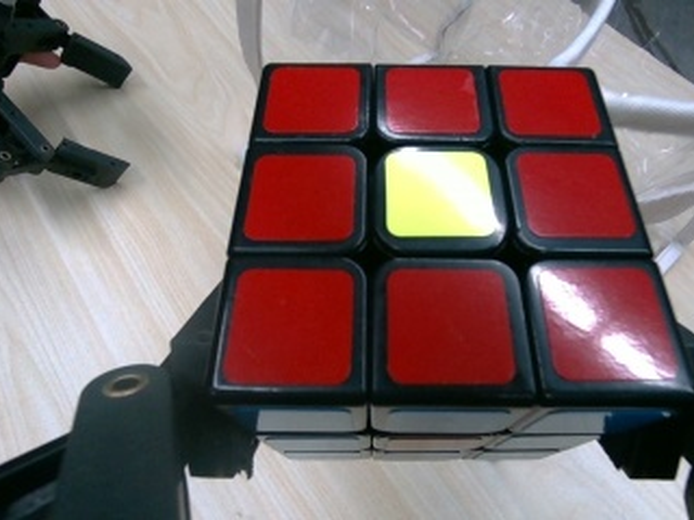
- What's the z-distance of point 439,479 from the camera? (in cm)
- ~24 centimetres
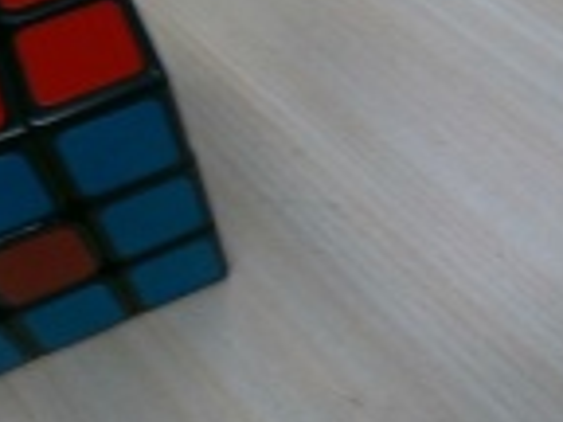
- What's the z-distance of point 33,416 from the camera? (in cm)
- ~15 centimetres
